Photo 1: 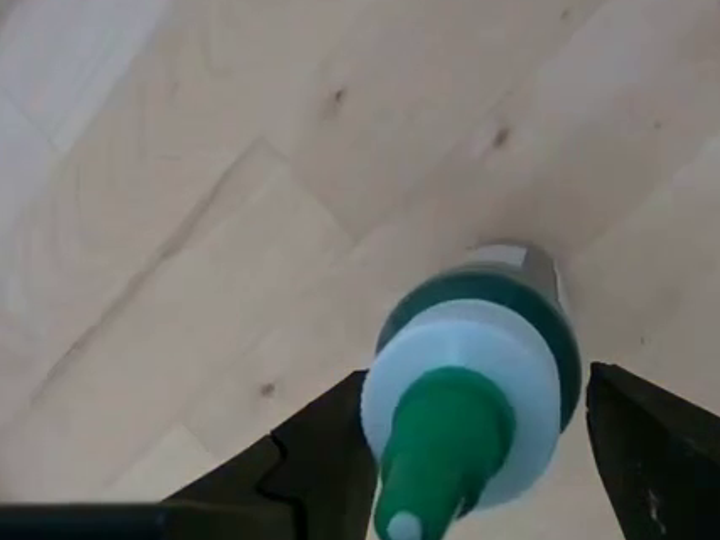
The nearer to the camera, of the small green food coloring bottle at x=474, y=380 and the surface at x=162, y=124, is the small green food coloring bottle at x=474, y=380.
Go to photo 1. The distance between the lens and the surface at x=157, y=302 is 20.6 cm.
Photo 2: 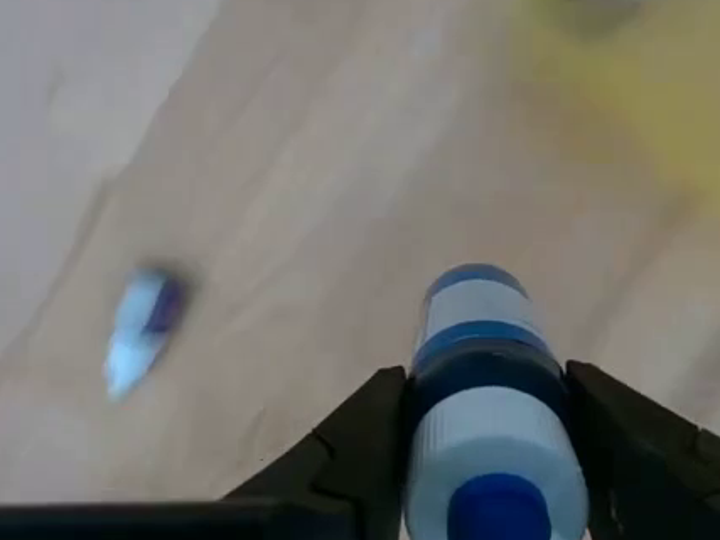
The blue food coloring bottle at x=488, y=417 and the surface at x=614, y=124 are 17.0 cm apart.
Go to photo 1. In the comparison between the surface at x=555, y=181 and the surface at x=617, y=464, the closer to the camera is the surface at x=617, y=464.
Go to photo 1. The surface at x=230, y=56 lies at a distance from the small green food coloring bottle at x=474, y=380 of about 14.7 cm.
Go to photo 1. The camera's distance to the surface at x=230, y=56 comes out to 18.3 cm.
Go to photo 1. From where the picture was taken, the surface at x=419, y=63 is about 16.3 cm away.
